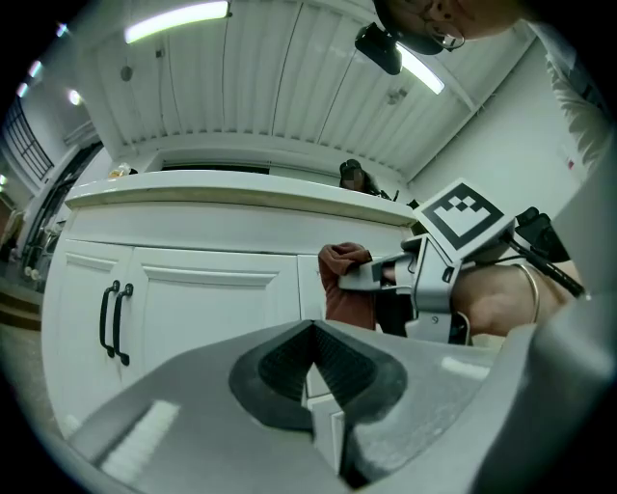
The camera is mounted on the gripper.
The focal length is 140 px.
Which has more distance from the camera: the surface at (x=342, y=269) or the surface at (x=180, y=176)? Tell me briefly. Looks like the surface at (x=180, y=176).
Which has more distance from the camera: the surface at (x=267, y=215) or the cloth located at (x=348, y=308)? Tell me briefly. Looks like the surface at (x=267, y=215).
Which has more distance from the camera: the surface at (x=377, y=174) or the surface at (x=211, y=161)? Tell me briefly. Looks like the surface at (x=377, y=174).
Which has more distance from the camera: the surface at (x=324, y=201) or the surface at (x=204, y=300)? Tell me briefly. Looks like the surface at (x=324, y=201).
How far apart, point to point, are the surface at (x=342, y=269) and the cloth located at (x=348, y=308)? Tell me briefly. Somewhere around 51 mm.
Measure the straight-line distance from the surface at (x=267, y=215) to the surface at (x=204, y=300). Tell me briefly. 178 mm
